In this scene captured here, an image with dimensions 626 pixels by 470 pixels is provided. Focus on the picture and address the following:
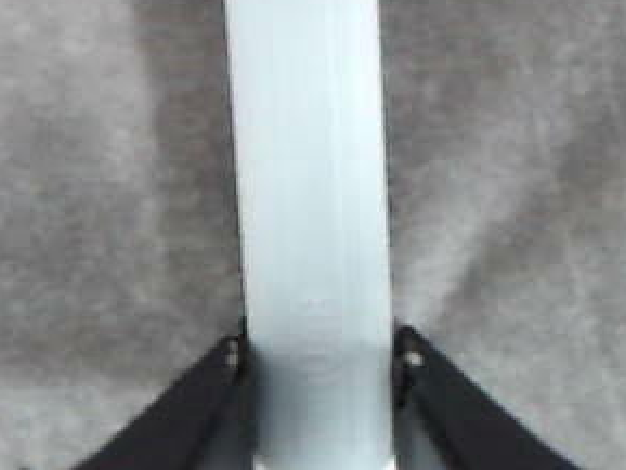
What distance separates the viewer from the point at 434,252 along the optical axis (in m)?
0.135

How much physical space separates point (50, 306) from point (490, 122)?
0.213 ft

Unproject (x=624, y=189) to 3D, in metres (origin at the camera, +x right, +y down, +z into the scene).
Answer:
(0.043, -0.006, 0.134)

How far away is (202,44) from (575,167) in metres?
0.054

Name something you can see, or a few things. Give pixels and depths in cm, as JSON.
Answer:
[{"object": "grey handle", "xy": [297, 74], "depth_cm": 11.0}]

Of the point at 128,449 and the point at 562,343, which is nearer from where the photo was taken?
the point at 128,449

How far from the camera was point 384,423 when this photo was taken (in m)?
0.122

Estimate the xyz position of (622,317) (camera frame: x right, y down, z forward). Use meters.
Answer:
(0.043, 0.011, 0.136)

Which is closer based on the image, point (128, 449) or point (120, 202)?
point (128, 449)

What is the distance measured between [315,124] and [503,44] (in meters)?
0.036

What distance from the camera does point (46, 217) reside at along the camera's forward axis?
13.4cm

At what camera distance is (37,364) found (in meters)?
0.137

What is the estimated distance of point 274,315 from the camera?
11.7 centimetres

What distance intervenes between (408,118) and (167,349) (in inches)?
1.80

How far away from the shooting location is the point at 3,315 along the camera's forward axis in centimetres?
13.6

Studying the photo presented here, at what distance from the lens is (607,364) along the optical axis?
13.7 cm

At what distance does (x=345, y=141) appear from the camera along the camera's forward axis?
112 mm
